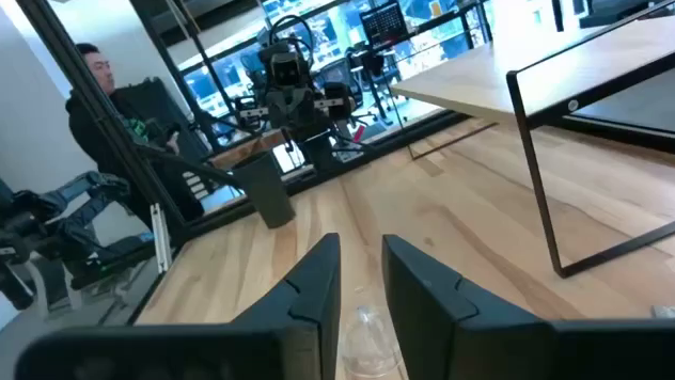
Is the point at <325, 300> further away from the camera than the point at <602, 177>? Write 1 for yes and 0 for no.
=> 0
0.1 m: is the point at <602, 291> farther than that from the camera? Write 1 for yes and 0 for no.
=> 1
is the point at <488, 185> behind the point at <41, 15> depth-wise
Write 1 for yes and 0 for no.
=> 0
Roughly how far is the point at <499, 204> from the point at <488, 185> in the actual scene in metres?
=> ~0.057 m
